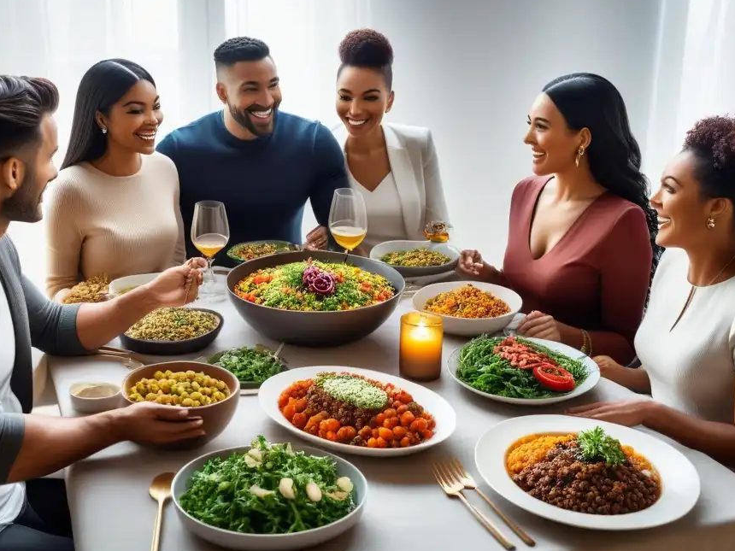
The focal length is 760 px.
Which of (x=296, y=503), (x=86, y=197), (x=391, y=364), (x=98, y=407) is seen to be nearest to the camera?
(x=296, y=503)

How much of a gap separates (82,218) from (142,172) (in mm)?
310

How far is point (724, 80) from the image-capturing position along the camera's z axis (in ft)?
16.0

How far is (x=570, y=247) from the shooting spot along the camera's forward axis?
255 cm

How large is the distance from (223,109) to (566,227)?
1.50 metres

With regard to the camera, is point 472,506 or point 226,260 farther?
point 226,260

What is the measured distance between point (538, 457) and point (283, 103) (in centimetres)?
302

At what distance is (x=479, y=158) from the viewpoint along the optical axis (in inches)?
186

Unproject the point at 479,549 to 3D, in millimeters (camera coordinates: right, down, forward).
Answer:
(177, 435, 1202)

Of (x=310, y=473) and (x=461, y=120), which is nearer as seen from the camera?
(x=310, y=473)

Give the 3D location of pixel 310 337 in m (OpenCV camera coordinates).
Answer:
(-0.15, 0.16, 1.96)

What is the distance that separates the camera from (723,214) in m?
1.87

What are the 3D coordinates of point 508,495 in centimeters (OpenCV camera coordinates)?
(24, 38, 130)

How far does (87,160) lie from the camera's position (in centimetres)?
266

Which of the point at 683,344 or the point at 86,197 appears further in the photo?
the point at 86,197

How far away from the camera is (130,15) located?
11.8 ft

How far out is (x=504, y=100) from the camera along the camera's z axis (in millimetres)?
4703

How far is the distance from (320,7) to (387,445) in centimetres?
309

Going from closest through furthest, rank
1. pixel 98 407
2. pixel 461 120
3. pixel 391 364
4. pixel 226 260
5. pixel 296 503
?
pixel 296 503
pixel 98 407
pixel 391 364
pixel 226 260
pixel 461 120

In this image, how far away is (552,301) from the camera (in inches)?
102

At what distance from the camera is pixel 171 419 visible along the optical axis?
140 centimetres

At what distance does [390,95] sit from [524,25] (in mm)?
1774

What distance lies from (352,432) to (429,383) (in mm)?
399
